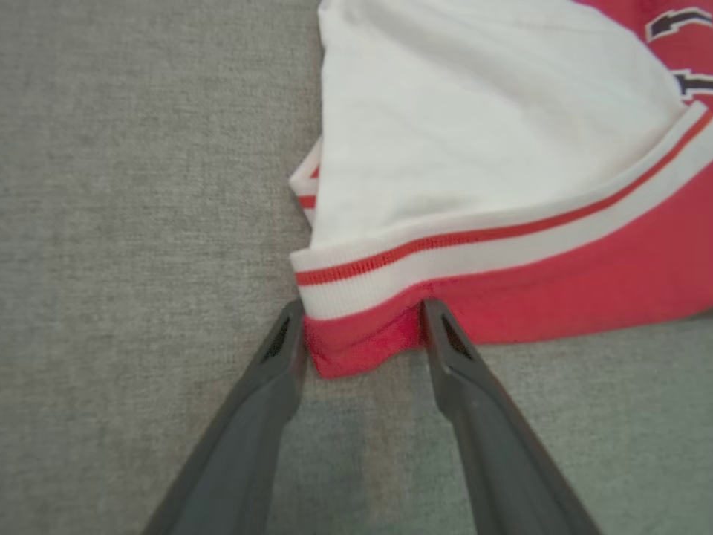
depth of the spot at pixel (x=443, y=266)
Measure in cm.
Its depth is about 10.3 cm.
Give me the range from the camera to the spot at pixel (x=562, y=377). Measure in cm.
Its depth is about 11.0 cm.
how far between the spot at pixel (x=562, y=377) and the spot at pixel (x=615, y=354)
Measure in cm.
Somewhere around 2.5 cm.
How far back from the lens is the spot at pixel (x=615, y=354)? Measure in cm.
The spot at pixel (x=615, y=354) sits about 11.7 cm away.
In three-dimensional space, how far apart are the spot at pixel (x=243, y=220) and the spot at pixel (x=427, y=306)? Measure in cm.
Somewhere around 5.8 cm.
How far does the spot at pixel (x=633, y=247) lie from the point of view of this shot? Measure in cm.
Its depth is about 11.4 cm.
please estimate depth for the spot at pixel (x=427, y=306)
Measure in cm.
The depth is 9.8 cm.
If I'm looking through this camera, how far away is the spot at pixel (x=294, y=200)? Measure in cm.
It's roughly 11.1 cm from the lens.
